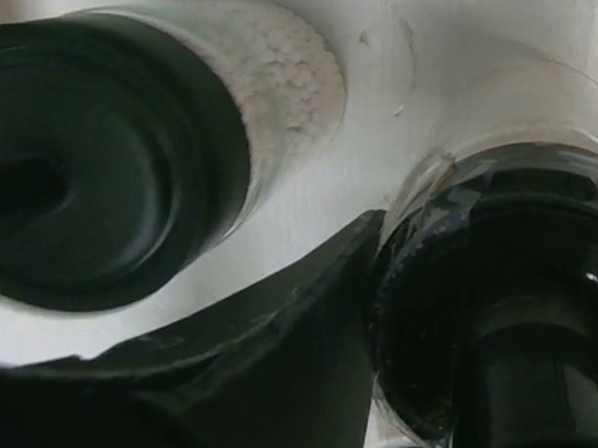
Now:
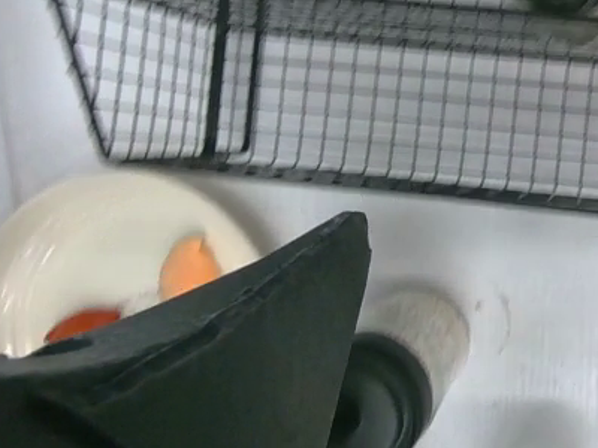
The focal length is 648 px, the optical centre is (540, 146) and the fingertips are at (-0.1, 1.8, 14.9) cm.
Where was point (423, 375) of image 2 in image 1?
[235, 117]
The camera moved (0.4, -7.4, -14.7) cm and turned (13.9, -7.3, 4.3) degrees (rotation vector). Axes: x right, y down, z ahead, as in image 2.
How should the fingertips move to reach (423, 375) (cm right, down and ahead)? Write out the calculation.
Same point in image 1: (235, 117)
Lens distortion: small
With the camera's turn undone = (235, 117) rotated by (-13.9, 7.3, -4.3) degrees = (330, 293)
Parallax in x = 330 - 423 = -93 px
Pixels from centre = 330 - 540 = -210 px
Depth = (focal length * move right - pixels from centre * move ahead) / parallax = (648 * 0.4 - (-210) * (-14.7)) / (-93) = (259.2 - 3087) / (-93) = -2827.8 / (-93) = 30.4 cm
Right of the camera = (x - centre x) * depth / focal length = (423 - 540) * 30.4 / 648 = -5.5 cm
Down from the camera = (y - centre y) * depth / focal length = (375 - 146) * 30.4 / 648 = 10.7 cm
Offset = (right, down, depth) - fingertips = (-5.5, 10.7, 30.4) - (-0.1, 1.8, 14.9) = (-5.4, 8.9, 15.5) cm
If I closed now, would that point be between the fingertips? no
